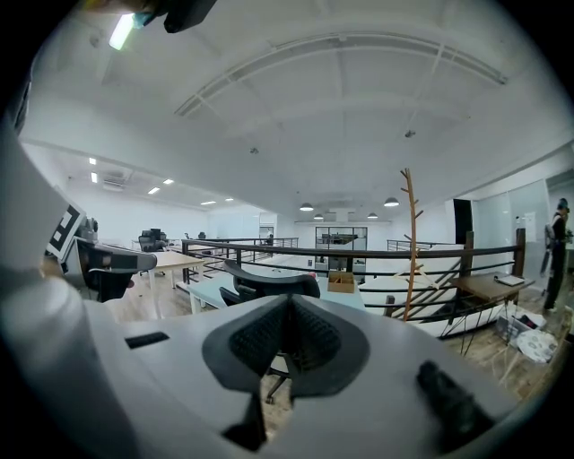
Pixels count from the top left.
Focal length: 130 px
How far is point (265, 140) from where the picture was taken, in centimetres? The depth is 327.5 centimetres.
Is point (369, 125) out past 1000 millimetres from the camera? Yes.
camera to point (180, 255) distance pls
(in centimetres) Close to 203.6 centimetres.
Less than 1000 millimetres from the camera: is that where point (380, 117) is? No.
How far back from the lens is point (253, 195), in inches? It's 178.4 inches away.
